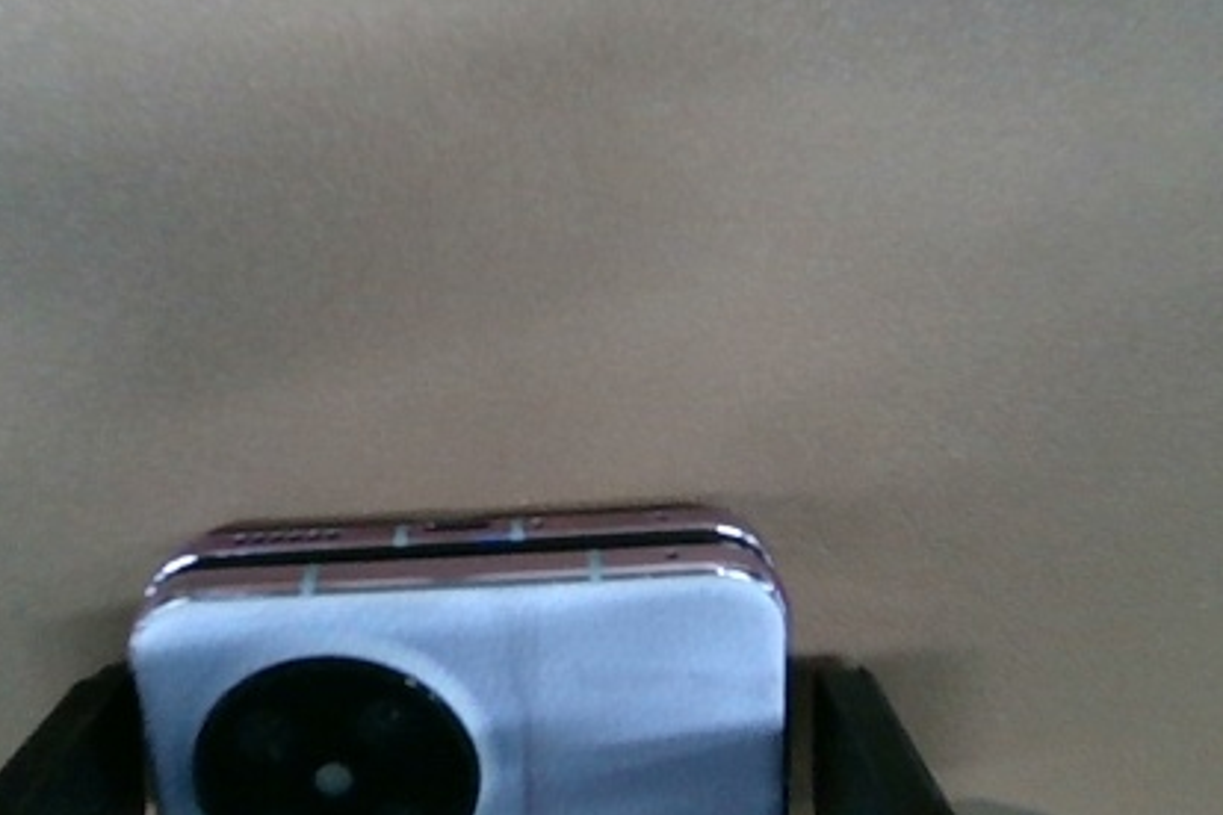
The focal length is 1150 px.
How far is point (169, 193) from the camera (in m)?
0.133
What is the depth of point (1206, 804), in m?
0.160
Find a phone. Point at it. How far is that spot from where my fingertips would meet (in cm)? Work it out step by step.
Where the fingertips would meet: pixel (478, 692), depth ≈ 16.4 cm
Phone: pixel (459, 745), depth ≈ 13.1 cm
Ahead = object depth - fingertip depth = 13.1 - 16.4 = -3.3 cm
Right of the fingertips ≈ 0.0 cm
Down from the fingertips ≈ -0.6 cm
Distance = √(ahead² + right² + down²) = √((-3.3)² + 0.0² + (-0.6)²) = 3.4 cm
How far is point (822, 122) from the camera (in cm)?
13.2
